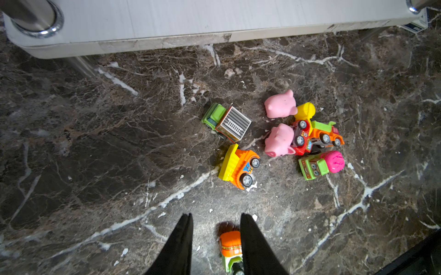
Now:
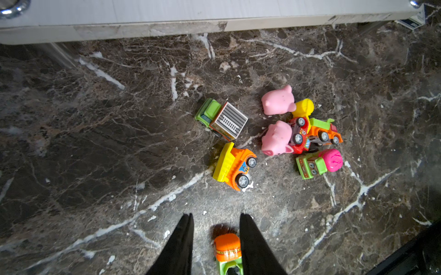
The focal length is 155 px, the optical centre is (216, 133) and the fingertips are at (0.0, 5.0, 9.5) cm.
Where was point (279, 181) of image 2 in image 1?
[282, 181]
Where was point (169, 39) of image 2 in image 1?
[178, 49]
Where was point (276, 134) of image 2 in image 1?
[278, 136]
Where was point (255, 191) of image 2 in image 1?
[259, 191]
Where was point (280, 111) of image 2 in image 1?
[283, 114]
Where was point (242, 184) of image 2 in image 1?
[246, 183]
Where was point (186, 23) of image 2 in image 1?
[194, 36]
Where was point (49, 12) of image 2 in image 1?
[78, 30]
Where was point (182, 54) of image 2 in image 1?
[190, 62]
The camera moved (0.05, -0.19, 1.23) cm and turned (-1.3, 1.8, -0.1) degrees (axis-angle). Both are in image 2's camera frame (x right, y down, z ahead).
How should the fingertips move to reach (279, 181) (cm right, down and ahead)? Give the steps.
Match in image 1: (282, 181)
Lens distortion: small
With the camera's turn undone = (282, 181) rotated by (1.3, -1.8, 0.1) degrees = (276, 177)
Shift in y = 177 - 181 = -4 px, too small to triangulate
Depth by eye ≈ 21.4 cm
Right of the camera ≈ 8.7 cm
Down from the camera ≈ 6.2 cm
Offset = (right, down, depth) - fingertips = (8.7, 6.2, 21.4) - (0.0, 5.0, 9.5) = (8.7, 1.2, 11.9) cm
Between the fingers? no
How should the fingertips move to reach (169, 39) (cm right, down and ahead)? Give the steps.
Match in image 1: (178, 49)
Lens distortion: small
With the camera's turn undone = (178, 49) rotated by (1.3, -1.8, 0.1) degrees = (172, 44)
Shift in y = 44 - 39 = 5 px, too small to triangulate
Depth by eye ≈ 18.9 cm
Right of the camera ≈ -5.7 cm
Down from the camera ≈ -10.7 cm
Offset = (right, down, depth) - fingertips = (-5.7, -10.7, 18.9) - (0.0, 5.0, 9.5) = (-5.7, -15.7, 9.4) cm
Between the fingers? no
